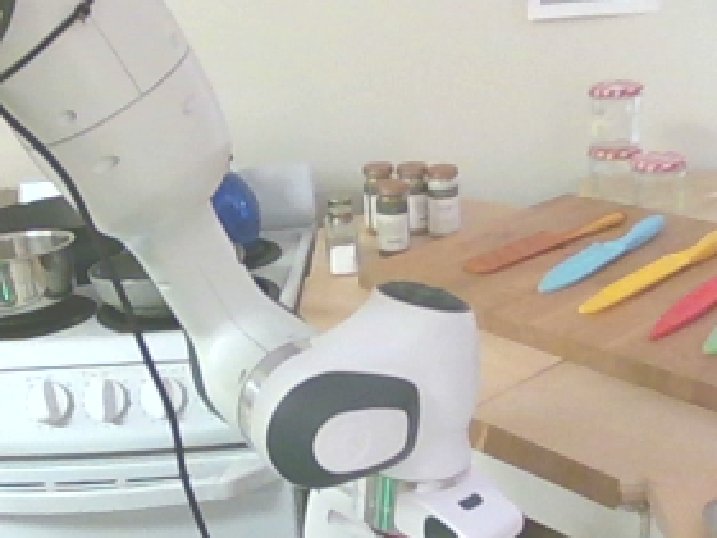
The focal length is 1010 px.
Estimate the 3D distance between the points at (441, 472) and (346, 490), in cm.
10.6
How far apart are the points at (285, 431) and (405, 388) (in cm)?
8.7
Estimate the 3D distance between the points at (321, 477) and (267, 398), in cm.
6.3
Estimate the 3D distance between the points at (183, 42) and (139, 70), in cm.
3.8
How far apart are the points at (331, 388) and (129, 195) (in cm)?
18.7
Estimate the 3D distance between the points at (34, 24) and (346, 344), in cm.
28.8
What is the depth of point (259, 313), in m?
0.74
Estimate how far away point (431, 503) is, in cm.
71.7
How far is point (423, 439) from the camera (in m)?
0.71
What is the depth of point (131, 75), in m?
0.51
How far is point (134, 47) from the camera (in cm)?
50.9
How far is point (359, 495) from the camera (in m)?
0.75
